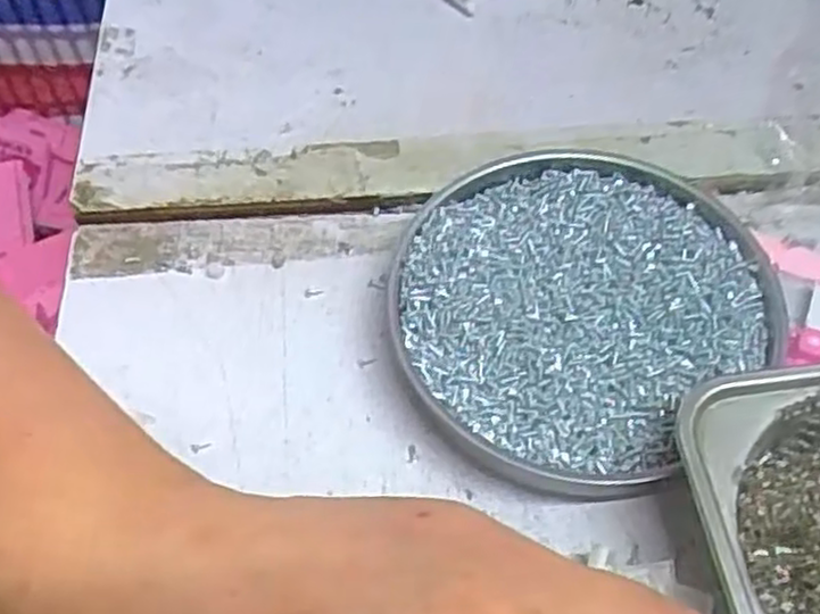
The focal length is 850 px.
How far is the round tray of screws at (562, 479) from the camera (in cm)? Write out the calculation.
Opposite edges: (387, 324), (788, 324)
Actual size ≈ 14.5 cm
Size in pixels = 788 - 387 = 401 px
Depth = focal length · actual size / size in pixels = 850 · 14.5 / 401 = 30.7 cm
